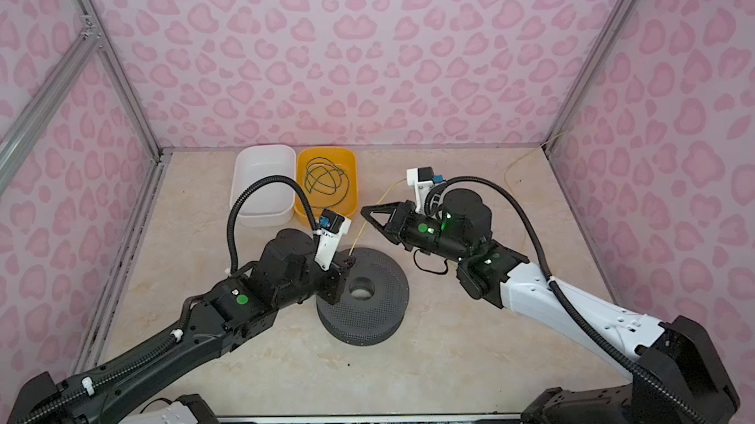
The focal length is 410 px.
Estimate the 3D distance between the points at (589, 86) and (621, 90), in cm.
10.1
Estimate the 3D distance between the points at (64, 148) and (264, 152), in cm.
46.5
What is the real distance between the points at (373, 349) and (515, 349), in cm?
29.5
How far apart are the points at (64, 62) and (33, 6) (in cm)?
10.9
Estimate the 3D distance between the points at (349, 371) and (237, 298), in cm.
39.4
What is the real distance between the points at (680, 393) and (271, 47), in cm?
95.8
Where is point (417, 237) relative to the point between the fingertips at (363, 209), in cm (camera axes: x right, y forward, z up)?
8.2, -8.3, -4.2
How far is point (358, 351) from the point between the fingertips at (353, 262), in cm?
22.8
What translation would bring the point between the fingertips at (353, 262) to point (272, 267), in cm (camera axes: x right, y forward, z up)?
-12.1, -19.6, 3.0
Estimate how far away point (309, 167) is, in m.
1.154
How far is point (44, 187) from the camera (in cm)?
81.8
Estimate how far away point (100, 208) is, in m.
1.004
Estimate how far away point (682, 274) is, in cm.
82.1
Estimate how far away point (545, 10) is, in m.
0.949
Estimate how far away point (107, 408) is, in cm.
42.2
